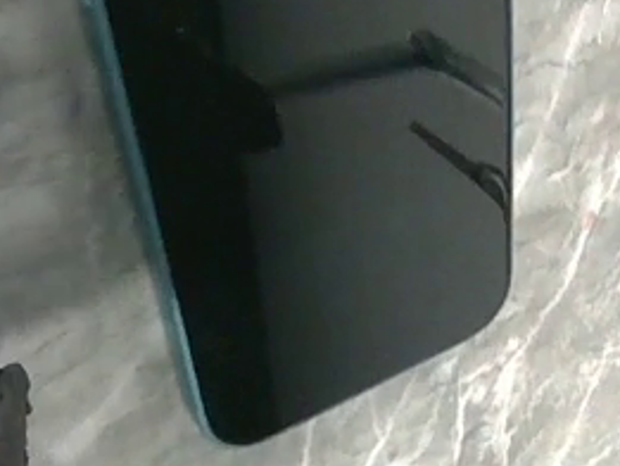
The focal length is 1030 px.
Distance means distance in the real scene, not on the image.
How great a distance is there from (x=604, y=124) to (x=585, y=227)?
0.96 inches

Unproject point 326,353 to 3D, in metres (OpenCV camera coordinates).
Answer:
(0.003, 0.022, 0.190)

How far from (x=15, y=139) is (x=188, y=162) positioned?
0.083 ft

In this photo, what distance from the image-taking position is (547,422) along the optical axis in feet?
0.83

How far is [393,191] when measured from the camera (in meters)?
0.18

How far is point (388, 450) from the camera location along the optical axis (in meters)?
0.22

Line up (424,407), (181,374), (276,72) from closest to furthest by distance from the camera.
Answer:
(276,72) < (181,374) < (424,407)

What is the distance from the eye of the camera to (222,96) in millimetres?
156

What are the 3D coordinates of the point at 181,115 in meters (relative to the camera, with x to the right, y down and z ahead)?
(-0.019, -0.017, 0.154)

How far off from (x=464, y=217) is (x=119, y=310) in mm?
67

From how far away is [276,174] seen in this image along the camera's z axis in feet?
0.55

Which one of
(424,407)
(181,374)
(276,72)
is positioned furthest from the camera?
(424,407)

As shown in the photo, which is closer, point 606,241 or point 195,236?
point 195,236

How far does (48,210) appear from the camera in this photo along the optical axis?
0.16 metres

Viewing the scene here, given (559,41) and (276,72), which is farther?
(559,41)

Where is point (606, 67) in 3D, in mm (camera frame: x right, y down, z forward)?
(62, -34, 210)

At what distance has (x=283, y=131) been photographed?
0.539 ft

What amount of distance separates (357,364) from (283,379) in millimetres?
16

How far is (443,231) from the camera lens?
0.632 feet

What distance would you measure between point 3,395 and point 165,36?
54 millimetres

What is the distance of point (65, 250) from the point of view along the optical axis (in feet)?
0.53

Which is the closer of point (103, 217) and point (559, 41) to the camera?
point (103, 217)

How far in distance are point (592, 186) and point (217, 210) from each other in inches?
3.83
